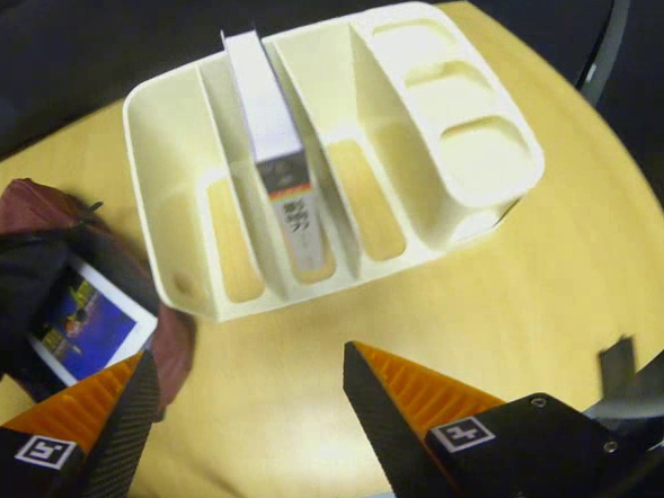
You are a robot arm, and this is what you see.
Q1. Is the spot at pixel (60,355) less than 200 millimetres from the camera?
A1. No.

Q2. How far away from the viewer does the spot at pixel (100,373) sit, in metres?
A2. Approximately 0.107 metres.

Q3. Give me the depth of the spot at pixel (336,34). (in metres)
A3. About 0.293 metres.

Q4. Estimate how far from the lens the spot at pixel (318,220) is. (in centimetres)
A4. Roughly 27.3 centimetres.

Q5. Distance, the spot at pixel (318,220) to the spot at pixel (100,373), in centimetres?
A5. That's roughly 19.7 centimetres.

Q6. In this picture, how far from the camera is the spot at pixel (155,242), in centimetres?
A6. Maybe 28.8 centimetres.

